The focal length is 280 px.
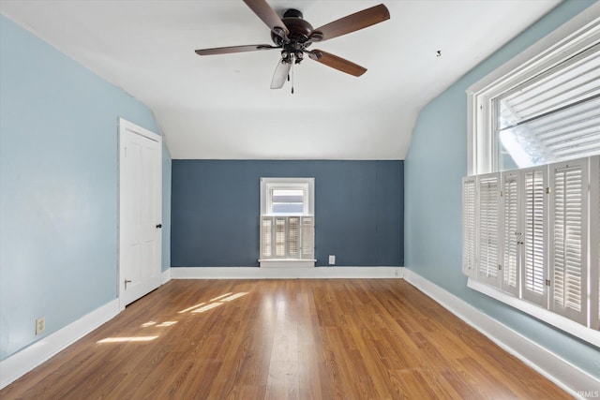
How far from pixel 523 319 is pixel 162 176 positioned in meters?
4.45

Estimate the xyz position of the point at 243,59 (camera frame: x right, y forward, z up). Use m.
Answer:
(-0.49, 2.46, 1.22)

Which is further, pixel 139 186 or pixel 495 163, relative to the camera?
pixel 139 186

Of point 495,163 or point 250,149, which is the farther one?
point 250,149

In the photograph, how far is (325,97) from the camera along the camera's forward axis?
3326mm

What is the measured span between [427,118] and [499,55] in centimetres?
130

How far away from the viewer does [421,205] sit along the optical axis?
154 inches

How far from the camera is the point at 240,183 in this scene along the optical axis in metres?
4.55

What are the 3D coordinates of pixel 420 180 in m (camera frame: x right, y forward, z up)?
(1.69, 3.95, 0.28)

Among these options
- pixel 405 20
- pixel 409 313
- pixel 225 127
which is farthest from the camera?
pixel 225 127

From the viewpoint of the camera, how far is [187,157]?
14.7 feet

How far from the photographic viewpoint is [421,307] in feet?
10.5

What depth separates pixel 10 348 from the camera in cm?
192

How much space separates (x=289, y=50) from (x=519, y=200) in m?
1.99

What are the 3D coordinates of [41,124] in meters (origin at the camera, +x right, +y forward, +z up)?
(-2.00, 2.19, 0.59)

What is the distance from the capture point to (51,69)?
2279 millimetres

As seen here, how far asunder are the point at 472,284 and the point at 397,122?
7.69 ft

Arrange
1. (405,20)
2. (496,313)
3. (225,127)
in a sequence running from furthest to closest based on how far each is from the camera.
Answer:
1. (225,127)
2. (496,313)
3. (405,20)

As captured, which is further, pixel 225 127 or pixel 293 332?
pixel 225 127

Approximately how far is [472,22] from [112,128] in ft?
11.2

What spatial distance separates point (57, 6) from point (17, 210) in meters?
1.41

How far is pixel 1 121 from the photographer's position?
1.90 metres

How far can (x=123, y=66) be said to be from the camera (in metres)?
2.62
